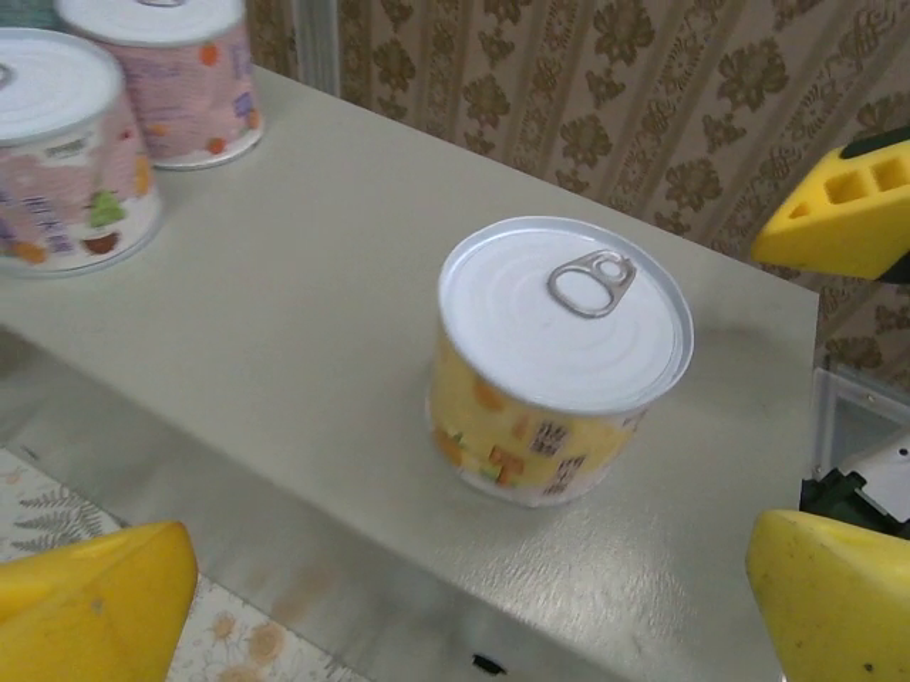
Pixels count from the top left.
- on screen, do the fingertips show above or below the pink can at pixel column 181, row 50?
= below
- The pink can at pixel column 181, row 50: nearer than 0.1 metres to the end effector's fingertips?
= no
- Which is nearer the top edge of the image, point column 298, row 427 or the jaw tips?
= point column 298, row 427
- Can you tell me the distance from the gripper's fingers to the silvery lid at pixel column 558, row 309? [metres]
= 0.084
